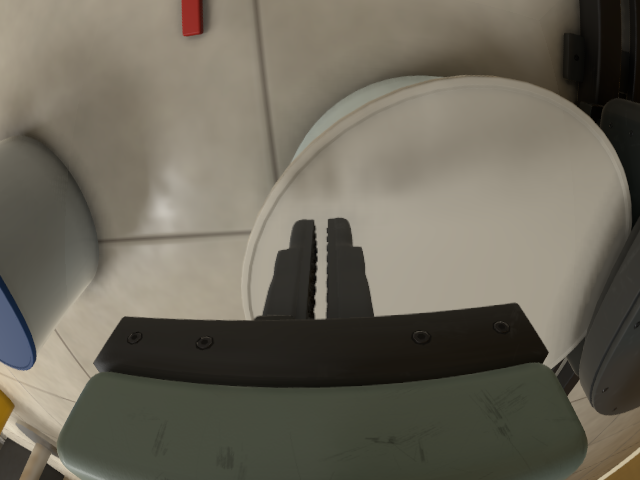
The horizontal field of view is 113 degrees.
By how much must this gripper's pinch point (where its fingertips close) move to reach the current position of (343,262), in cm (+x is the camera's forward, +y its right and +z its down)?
(-4.3, 0.8, 1.0)

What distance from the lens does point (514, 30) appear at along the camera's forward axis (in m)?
0.263

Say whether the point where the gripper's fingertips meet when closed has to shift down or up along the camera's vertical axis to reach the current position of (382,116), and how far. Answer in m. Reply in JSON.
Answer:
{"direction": "up", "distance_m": 0.064}

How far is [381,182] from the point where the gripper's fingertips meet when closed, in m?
0.050

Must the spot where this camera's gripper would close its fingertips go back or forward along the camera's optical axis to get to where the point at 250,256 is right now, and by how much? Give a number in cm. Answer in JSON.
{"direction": "forward", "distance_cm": 4.7}

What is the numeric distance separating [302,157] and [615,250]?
0.892 ft

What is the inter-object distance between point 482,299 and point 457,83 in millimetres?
159

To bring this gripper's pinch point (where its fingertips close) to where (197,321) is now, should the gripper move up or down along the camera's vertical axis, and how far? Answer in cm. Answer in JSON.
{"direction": "down", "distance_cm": 2.3}

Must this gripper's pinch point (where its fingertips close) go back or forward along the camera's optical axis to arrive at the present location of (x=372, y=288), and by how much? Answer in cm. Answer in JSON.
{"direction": "forward", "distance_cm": 5.9}

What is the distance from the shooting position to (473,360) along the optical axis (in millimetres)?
61

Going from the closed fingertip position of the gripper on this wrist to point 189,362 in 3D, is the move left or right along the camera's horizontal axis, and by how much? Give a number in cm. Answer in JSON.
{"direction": "left", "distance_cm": 3.1}

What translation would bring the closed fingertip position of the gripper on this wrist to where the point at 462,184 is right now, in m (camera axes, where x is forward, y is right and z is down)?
(0.017, 0.085, -0.031)

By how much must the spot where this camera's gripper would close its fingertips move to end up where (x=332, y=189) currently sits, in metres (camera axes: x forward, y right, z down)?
(0.023, 0.006, -0.027)

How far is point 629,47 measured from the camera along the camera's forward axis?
0.780 feet

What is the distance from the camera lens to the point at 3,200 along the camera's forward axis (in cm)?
25.3

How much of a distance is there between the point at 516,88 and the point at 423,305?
162mm

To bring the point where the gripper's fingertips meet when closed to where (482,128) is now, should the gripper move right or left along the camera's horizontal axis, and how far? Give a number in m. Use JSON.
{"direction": "right", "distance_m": 0.092}

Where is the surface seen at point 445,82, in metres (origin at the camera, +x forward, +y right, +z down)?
(0.150, 0.067, -0.084)

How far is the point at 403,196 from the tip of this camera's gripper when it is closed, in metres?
0.059

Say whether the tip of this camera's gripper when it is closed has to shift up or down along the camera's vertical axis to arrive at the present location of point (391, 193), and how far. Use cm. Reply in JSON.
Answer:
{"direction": "up", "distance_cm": 2.5}
